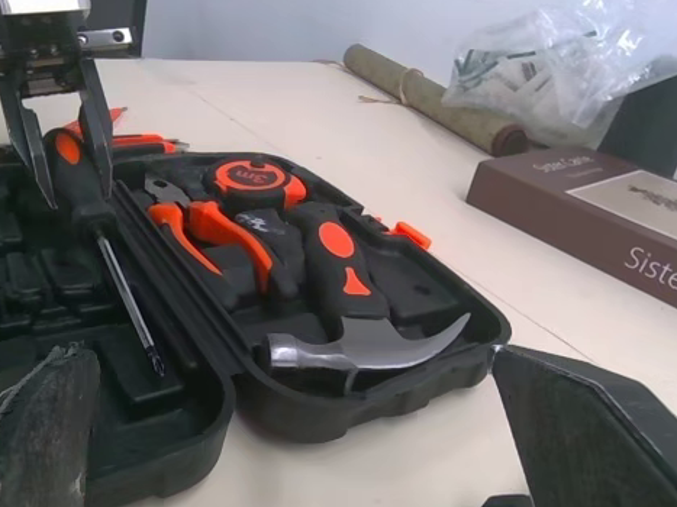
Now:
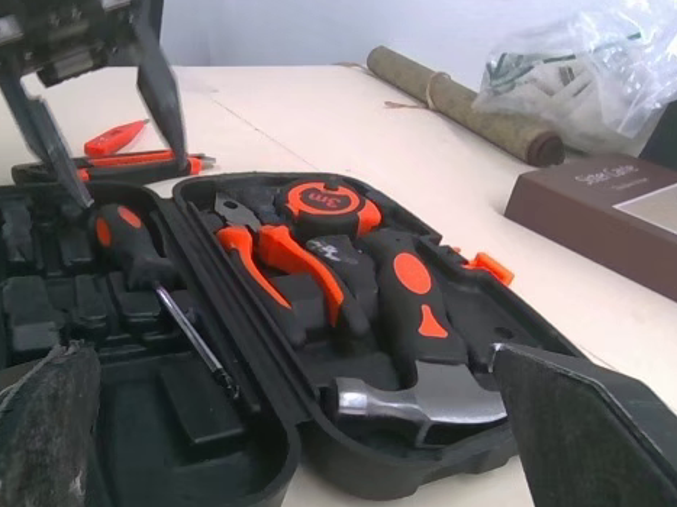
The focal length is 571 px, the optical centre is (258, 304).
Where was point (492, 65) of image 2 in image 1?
[460, 62]
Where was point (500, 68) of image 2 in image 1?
[468, 65]
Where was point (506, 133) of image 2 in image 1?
[473, 127]
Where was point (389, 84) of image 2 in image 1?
[364, 81]
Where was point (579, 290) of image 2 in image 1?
[528, 269]
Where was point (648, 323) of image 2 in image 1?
[592, 299]
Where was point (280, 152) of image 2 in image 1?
[251, 141]
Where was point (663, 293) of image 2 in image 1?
[609, 273]
